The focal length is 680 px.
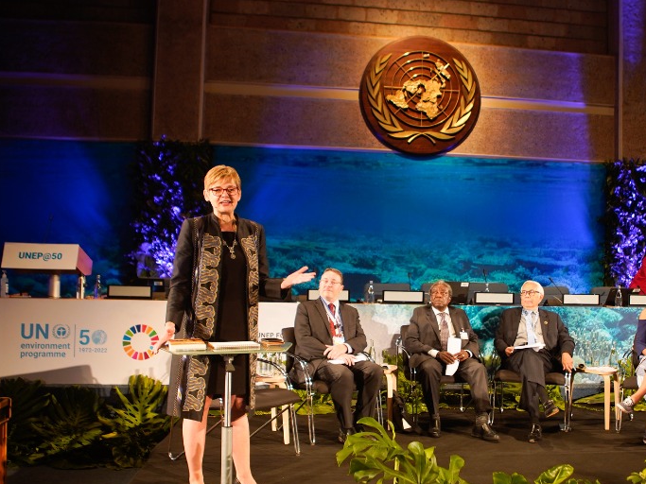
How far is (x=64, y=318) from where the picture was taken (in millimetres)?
5718

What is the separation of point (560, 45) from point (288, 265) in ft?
15.7

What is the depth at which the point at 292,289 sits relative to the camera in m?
8.51

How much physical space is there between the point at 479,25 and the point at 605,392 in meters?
5.67

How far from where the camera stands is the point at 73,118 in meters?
8.86

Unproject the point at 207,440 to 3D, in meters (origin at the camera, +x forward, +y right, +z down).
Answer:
(5.04, -0.82, 1.43)

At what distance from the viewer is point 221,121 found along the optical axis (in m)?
8.84

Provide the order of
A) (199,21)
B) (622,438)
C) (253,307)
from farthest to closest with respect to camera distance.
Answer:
(199,21) → (622,438) → (253,307)

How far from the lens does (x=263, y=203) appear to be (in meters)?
8.86

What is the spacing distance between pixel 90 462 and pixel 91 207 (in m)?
4.58

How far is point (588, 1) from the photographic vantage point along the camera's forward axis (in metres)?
9.21

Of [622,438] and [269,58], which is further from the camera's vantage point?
[269,58]

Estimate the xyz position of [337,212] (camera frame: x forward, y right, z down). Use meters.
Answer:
(8.88, 0.19, -0.39)

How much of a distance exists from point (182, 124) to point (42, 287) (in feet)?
8.64

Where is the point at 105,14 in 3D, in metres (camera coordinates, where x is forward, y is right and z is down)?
(9.00, -2.72, -2.87)

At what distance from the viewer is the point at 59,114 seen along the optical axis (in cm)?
885

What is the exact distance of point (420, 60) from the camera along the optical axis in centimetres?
880

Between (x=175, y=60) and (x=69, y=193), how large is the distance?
6.92 feet

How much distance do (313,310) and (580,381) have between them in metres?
3.09

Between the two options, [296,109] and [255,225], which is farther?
[296,109]

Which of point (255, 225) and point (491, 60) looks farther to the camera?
point (491, 60)

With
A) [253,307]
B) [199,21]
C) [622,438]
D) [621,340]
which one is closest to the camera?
[253,307]

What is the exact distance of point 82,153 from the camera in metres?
8.86
